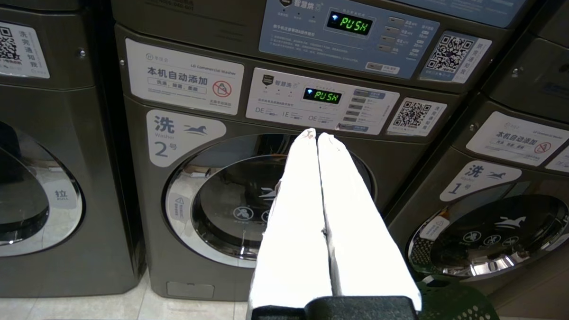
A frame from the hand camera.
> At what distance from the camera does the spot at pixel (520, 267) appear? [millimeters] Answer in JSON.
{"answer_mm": 1084}
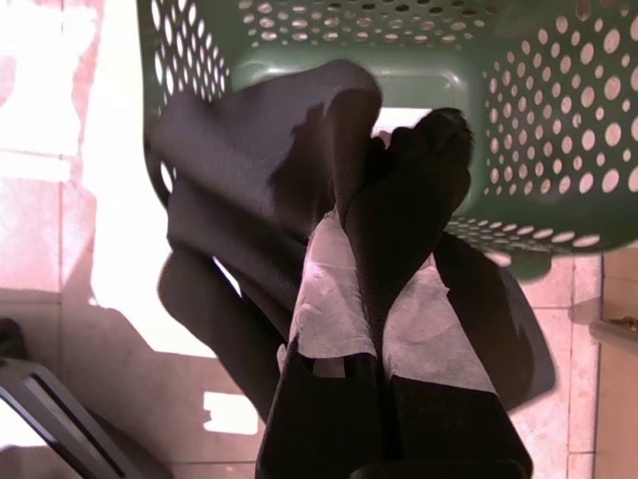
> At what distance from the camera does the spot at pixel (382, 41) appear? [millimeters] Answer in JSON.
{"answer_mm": 601}
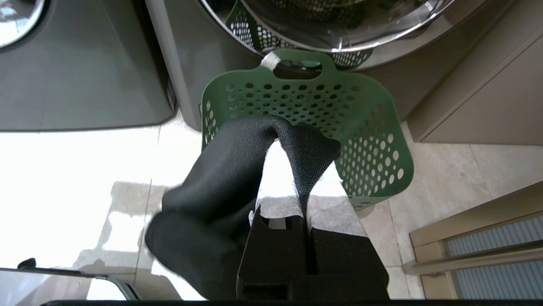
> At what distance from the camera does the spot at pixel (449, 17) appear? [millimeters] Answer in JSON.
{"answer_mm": 493}
